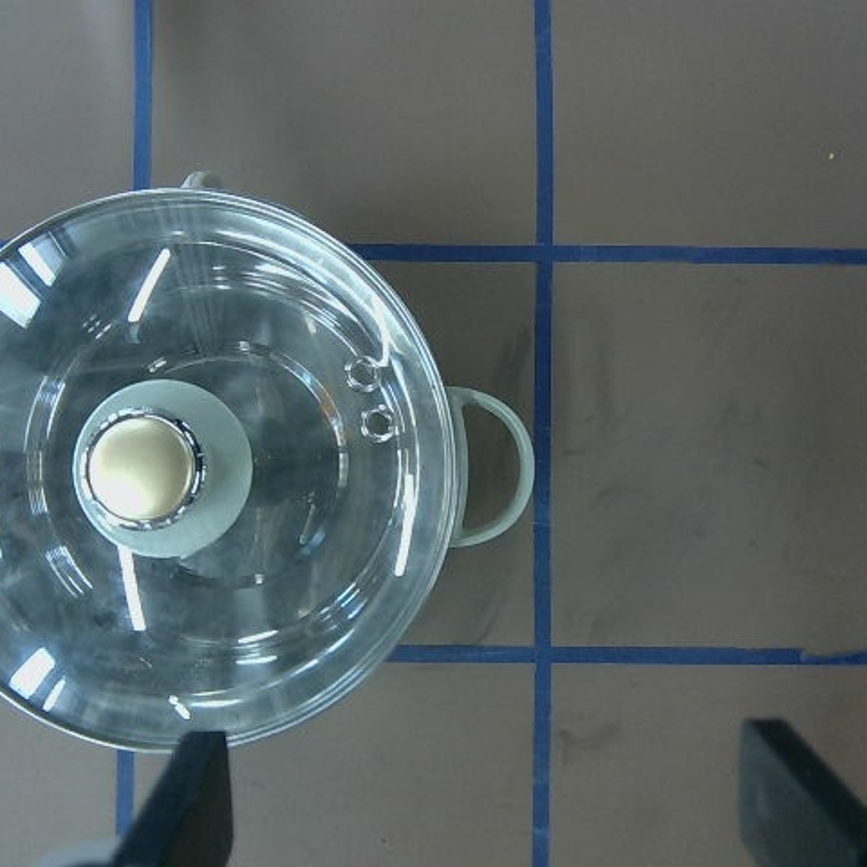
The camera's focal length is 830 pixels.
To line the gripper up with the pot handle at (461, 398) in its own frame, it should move 1 centimetre right and 5 centimetres up.
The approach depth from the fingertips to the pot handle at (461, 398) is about 25 centimetres.
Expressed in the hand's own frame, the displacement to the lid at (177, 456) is 10 centimetres left, 4 centimetres up and 15 centimetres forward.
